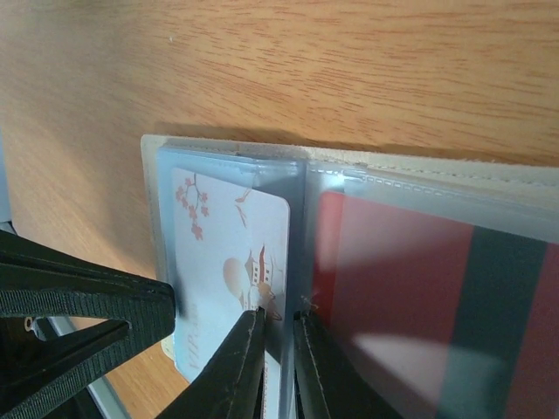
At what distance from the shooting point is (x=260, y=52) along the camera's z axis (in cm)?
9.8

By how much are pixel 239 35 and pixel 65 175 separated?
0.200 metres

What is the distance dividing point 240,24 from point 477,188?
80 mm

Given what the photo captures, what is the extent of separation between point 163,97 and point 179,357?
105 mm

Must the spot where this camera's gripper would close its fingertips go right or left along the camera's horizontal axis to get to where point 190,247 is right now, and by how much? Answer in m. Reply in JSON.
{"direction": "left", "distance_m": 0.030}

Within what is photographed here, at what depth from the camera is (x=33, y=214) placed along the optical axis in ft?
1.097

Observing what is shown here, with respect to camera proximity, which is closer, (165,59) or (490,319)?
(490,319)

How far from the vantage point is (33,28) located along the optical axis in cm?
23.9

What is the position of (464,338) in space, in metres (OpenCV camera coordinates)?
(0.037, 0.026, 0.067)

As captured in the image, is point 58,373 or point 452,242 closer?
point 452,242

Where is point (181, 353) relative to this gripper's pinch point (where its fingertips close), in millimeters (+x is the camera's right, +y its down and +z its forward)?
(-39, 25, 41)

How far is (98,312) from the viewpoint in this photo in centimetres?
11.2

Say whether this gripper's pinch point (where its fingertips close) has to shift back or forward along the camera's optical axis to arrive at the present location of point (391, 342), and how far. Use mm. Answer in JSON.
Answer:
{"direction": "back", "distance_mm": 18}

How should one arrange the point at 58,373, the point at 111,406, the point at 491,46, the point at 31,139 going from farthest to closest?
the point at 31,139, the point at 111,406, the point at 58,373, the point at 491,46

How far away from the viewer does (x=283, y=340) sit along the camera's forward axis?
9.0cm

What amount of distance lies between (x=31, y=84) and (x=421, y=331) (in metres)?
0.318

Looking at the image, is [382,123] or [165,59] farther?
[165,59]

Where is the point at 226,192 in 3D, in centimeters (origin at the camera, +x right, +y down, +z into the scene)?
(-1.4, -0.4, 9.6)

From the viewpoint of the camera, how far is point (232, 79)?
10.8cm

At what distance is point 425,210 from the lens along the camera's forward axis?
0.229 ft

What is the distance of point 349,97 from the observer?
3.18 inches

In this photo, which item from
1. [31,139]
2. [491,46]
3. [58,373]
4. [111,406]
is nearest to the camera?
[491,46]

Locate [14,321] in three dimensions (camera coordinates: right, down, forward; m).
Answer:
(-0.098, 0.043, 0.126)

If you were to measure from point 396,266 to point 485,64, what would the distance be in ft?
0.139

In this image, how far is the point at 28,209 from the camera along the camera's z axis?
0.350 m

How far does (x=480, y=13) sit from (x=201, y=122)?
0.089 metres

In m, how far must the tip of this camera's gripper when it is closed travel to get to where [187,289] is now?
0.043
